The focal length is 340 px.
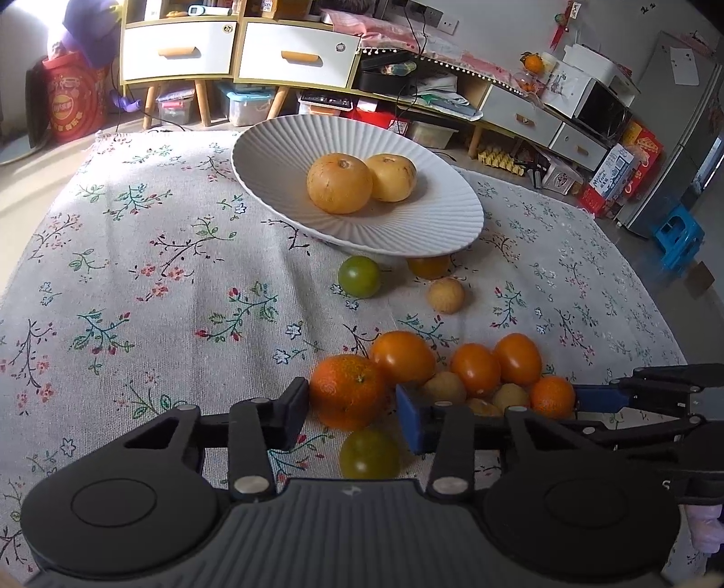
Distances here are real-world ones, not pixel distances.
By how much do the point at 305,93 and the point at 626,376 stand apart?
113.1 centimetres

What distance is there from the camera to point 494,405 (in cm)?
16.9

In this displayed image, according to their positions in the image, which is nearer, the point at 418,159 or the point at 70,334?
the point at 70,334

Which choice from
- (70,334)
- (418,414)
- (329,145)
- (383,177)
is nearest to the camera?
(418,414)

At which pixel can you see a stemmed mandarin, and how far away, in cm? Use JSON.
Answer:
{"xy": [552, 395], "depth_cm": 16.6}

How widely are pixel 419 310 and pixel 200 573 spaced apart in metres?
0.20

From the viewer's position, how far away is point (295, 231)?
223 millimetres

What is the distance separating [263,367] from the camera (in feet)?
0.53

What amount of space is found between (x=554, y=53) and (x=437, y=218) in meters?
1.65

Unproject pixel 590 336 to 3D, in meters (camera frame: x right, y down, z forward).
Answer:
(0.222, 0.025, 0.255)

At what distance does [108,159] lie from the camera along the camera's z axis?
0.23 metres

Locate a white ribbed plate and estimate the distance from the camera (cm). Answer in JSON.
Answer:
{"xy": [271, 154], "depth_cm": 24.6}

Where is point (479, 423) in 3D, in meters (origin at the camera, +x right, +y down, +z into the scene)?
(0.038, 0.034, 0.091)

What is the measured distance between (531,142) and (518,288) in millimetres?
1384

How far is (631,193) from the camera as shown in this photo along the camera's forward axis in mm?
1320

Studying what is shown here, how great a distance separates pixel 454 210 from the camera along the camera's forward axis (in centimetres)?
26.0

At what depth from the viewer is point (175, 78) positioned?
2.410 feet

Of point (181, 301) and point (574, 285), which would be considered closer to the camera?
point (181, 301)

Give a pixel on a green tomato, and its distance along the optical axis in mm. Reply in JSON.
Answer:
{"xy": [368, 455], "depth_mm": 130}

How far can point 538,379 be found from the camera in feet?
0.61

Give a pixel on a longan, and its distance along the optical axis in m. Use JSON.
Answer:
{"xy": [446, 295], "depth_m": 0.211}
